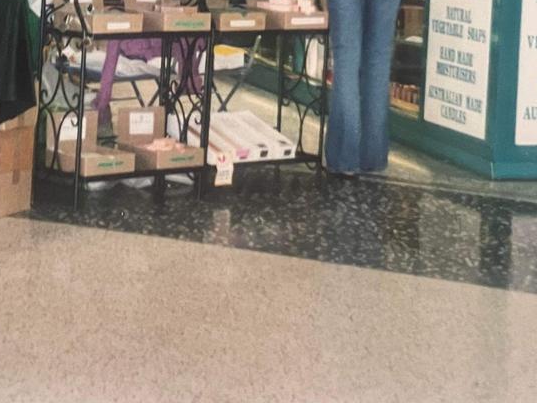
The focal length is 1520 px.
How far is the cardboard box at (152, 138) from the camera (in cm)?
607.4
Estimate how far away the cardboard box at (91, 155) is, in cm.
594.5
